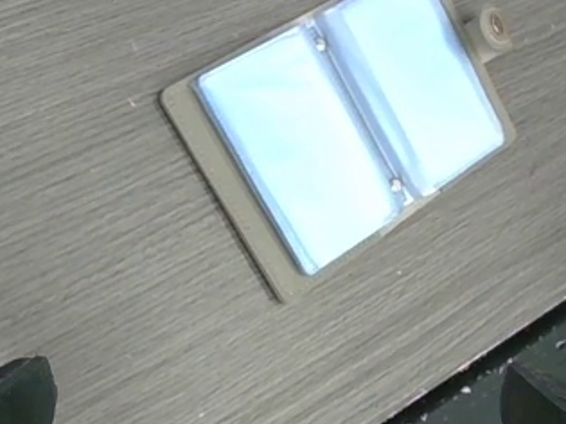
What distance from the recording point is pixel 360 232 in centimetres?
34.7

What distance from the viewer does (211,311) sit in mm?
323

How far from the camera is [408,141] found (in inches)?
14.10

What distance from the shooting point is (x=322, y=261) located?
1.107ft

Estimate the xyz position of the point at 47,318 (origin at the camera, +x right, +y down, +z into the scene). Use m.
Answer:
(-0.090, 0.041, 0.295)

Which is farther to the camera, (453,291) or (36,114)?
(453,291)

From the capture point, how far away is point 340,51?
35.2 centimetres

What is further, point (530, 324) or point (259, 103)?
point (530, 324)

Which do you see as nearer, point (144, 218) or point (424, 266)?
point (144, 218)

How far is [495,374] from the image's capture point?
15.01 inches

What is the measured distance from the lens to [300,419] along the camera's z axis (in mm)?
334

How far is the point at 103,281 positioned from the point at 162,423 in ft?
0.203

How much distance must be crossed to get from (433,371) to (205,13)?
0.194 m

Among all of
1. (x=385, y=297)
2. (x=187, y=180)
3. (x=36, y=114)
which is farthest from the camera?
(x=385, y=297)

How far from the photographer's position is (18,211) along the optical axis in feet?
0.970

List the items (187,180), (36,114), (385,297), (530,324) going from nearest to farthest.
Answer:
(36,114) → (187,180) → (385,297) → (530,324)

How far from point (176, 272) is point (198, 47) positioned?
0.096 m

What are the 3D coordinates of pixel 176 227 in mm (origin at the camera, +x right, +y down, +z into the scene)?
(-44, 7, 321)

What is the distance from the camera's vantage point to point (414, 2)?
1.212 feet

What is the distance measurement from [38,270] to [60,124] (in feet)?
0.188

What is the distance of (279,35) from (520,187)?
0.151 metres

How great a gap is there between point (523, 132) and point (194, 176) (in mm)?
183

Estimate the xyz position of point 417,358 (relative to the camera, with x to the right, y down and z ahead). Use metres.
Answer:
(0.064, 0.070, 0.364)
